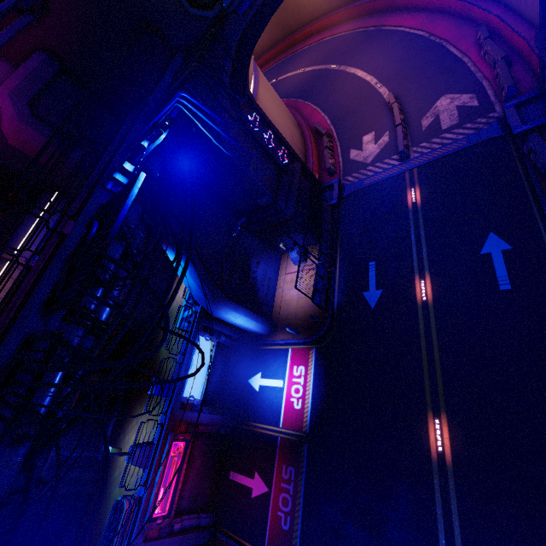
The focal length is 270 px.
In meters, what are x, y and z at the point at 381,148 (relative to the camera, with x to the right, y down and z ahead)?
(7.86, -8.97, 19.73)

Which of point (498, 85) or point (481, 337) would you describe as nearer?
point (481, 337)

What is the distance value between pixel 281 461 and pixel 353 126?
2470 centimetres

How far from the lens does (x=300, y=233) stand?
60.6 feet

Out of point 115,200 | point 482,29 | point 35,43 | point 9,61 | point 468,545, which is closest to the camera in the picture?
point 115,200

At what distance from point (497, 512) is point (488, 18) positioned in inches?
1036

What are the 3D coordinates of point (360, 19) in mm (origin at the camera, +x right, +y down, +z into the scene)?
(9980, -28966, 31156)

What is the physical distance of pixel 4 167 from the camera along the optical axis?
15289mm

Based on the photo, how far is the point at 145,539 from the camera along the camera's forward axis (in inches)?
486

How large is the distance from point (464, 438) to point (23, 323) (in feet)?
45.7

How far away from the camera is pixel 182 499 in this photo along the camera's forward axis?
14484mm

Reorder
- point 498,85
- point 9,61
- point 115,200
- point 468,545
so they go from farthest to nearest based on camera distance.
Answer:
point 498,85 → point 9,61 → point 468,545 → point 115,200

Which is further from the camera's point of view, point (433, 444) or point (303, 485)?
point (303, 485)

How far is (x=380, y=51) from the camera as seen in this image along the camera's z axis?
84.0 ft

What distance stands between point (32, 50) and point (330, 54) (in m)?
31.9

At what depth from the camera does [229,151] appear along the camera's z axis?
46.2 ft

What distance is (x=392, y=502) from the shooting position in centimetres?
1062

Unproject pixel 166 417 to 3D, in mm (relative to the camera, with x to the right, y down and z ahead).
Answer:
(-5423, 7383, 13938)

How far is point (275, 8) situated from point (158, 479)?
68.1ft

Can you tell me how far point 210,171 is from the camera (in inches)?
605

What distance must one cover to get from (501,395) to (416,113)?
18.1m

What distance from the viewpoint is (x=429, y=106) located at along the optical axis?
1862cm

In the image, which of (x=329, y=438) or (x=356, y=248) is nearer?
(x=329, y=438)
